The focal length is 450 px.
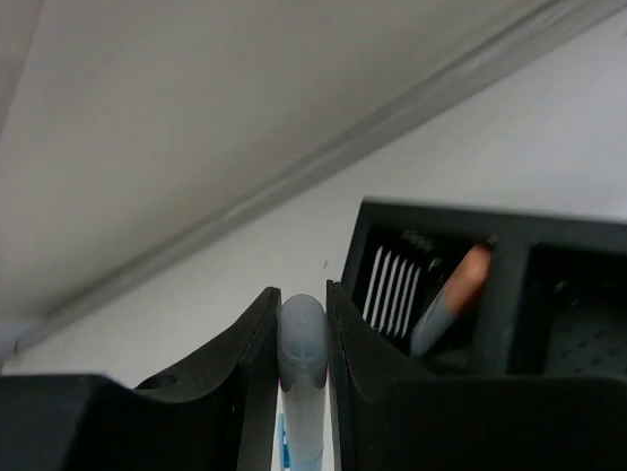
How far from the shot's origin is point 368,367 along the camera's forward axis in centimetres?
7.9

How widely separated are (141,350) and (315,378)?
517 mm

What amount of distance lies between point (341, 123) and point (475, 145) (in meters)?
0.15

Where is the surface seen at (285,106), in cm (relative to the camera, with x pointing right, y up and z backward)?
(-2.8, 12.6, -43.6)

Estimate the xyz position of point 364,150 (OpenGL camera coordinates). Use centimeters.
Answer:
(5.2, 8.7, -45.9)

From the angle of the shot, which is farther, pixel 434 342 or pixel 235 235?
pixel 235 235

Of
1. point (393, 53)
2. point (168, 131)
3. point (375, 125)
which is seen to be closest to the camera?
point (393, 53)

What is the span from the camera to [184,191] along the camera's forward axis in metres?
0.53

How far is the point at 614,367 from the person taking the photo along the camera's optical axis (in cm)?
27.0

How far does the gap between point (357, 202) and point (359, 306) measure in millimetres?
186

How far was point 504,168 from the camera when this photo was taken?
364 millimetres

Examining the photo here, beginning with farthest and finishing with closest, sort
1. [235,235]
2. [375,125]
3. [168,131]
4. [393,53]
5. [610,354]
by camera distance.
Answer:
[235,235], [375,125], [168,131], [393,53], [610,354]

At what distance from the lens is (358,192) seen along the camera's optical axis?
44.3 cm

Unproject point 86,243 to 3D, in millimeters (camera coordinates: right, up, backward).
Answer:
(-298, -10, -587)

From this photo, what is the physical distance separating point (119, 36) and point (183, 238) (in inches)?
11.93

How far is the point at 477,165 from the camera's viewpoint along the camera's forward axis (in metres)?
0.38

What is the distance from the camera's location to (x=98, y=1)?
11.88 inches

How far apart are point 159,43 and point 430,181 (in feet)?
0.82

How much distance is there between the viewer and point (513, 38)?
15.67 inches

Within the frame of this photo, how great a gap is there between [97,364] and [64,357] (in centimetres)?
9.2

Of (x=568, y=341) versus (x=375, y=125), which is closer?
(x=568, y=341)

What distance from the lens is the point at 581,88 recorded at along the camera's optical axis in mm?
345
